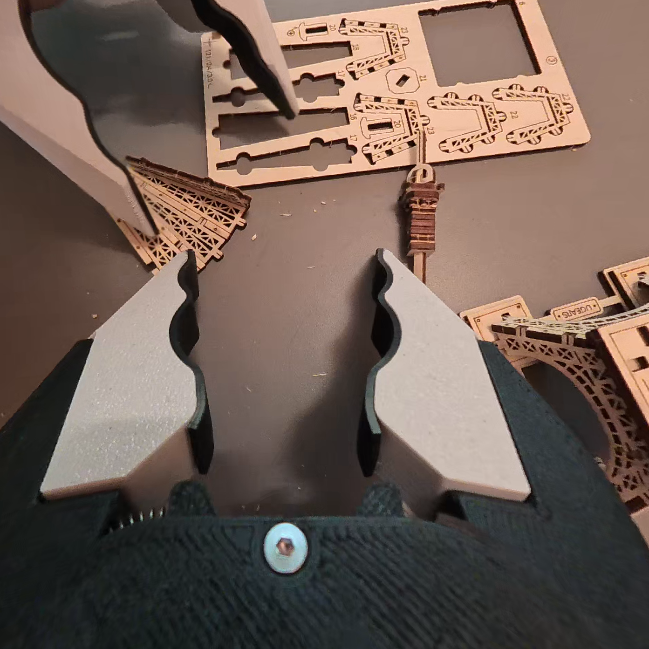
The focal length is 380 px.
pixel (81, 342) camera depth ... 8.3 centimetres.
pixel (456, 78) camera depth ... 17.3 centimetres.
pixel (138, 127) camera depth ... 16.1 centimetres.
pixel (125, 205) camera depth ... 12.4 centimetres.
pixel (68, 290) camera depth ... 14.5 centimetres.
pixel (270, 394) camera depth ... 14.4 centimetres.
